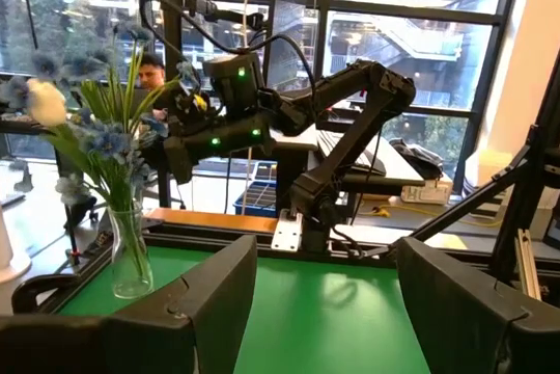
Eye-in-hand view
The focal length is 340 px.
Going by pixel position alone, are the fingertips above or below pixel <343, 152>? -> Below.
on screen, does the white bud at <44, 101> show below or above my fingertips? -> Above.
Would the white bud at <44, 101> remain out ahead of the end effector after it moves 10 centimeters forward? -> Yep.
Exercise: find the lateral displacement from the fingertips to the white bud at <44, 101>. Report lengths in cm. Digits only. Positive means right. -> -27.2
